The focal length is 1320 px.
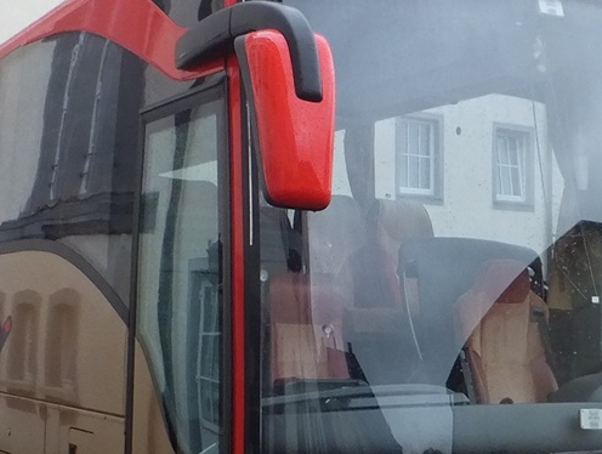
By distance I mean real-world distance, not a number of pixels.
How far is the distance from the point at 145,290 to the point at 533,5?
1.83m

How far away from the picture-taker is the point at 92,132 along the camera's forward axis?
5.90 metres

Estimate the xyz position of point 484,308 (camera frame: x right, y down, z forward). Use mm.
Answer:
(629, 279, 4488)

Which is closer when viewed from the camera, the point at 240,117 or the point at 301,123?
the point at 301,123

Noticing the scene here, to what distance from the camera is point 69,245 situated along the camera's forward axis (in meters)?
6.00

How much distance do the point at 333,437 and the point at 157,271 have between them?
1.15m

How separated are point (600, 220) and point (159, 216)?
1.65 meters

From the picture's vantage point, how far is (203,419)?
4.50 m

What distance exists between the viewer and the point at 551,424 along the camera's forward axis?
14.7 ft

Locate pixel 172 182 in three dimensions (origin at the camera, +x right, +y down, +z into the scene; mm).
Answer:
(-477, -163, 4988)

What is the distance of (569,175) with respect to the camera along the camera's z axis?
4.84 meters

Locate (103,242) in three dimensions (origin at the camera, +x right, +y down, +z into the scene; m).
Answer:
(-0.82, 0.07, 5.57)

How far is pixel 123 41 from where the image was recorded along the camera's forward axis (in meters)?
5.71

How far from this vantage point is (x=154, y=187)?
16.9 ft

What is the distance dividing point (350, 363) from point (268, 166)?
0.88 m

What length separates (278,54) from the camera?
3.83 metres

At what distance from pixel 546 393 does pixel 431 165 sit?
0.89 metres

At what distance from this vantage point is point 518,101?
4.85 metres

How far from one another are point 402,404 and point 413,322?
0.29 metres
